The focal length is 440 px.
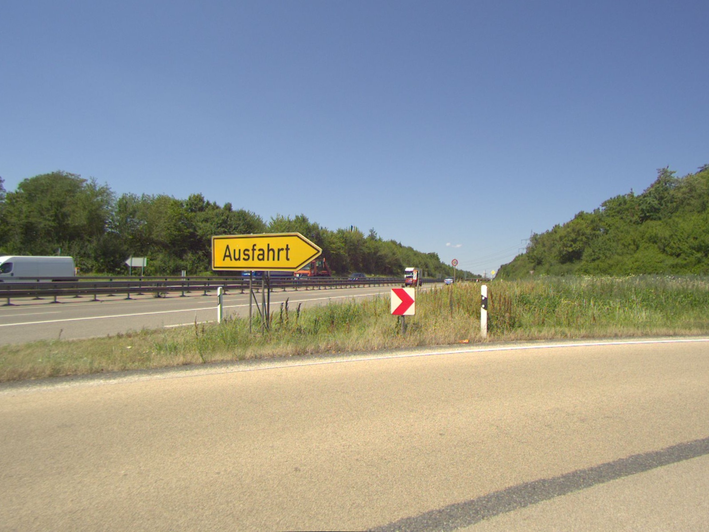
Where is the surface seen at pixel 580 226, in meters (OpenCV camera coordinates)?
(41.26, -6.99, 82.51)

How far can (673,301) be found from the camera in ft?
47.0

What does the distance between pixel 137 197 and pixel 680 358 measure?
70.1 m

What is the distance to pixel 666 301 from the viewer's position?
13.3 m

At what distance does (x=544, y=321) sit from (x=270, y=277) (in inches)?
1098

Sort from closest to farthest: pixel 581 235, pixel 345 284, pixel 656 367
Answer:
pixel 656 367
pixel 345 284
pixel 581 235

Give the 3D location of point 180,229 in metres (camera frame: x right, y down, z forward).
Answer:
(-27.48, -5.55, 67.21)

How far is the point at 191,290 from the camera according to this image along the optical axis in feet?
95.6

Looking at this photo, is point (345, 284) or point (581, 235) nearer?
point (345, 284)

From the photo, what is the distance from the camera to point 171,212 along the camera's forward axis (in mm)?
66346

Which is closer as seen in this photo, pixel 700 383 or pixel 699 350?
pixel 700 383

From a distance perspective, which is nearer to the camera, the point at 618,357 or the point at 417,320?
the point at 618,357

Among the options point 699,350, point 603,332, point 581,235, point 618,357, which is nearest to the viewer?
point 618,357

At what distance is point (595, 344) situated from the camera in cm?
796

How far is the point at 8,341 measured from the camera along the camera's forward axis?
7.37 meters

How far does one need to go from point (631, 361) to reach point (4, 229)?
73348 millimetres

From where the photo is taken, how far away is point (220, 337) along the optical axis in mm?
8912

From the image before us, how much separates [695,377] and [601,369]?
3.42 feet

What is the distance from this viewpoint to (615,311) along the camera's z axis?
13096 mm

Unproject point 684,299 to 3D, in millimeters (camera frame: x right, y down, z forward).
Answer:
(11420, 1101, 15841)

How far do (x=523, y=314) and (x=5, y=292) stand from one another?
20.3 meters

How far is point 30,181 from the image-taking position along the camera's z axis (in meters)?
60.4

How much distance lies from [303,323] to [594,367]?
6.85m
